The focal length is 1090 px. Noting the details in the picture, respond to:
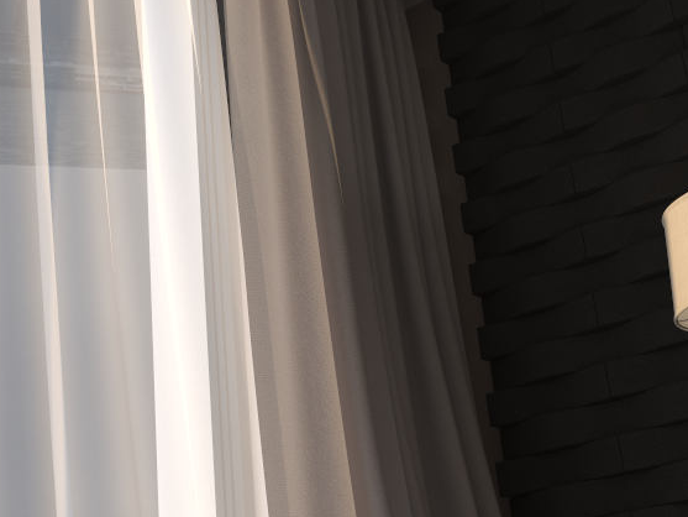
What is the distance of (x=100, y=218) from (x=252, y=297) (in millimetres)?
478

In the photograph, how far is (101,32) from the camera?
2.35m

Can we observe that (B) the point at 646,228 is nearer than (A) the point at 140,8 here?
No

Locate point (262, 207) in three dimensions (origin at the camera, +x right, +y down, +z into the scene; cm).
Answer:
(-19, -12, 260)

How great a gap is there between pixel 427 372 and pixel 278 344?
0.58 metres

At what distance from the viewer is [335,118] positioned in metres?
3.00

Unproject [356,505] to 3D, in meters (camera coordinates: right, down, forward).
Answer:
(0.03, 0.57, 2.55)

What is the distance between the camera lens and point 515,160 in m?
3.23

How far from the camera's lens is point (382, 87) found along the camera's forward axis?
328cm

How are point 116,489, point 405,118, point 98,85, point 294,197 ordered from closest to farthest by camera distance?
point 116,489 → point 98,85 → point 294,197 → point 405,118

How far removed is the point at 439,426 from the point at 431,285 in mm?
496

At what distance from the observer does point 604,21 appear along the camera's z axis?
314cm

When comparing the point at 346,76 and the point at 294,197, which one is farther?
the point at 346,76

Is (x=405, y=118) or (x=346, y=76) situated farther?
(x=405, y=118)

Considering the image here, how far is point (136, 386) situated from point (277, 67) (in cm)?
101

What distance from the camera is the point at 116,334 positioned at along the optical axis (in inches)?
82.3

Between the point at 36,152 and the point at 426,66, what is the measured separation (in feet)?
6.26

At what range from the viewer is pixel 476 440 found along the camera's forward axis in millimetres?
3050

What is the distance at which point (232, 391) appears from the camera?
7.80 feet

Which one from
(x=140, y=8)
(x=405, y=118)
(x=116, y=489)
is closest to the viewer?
(x=116, y=489)

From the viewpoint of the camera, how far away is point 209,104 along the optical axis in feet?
8.57

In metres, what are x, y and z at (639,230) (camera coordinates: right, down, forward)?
(0.82, -0.08, 2.95)

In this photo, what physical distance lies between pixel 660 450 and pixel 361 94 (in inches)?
52.1
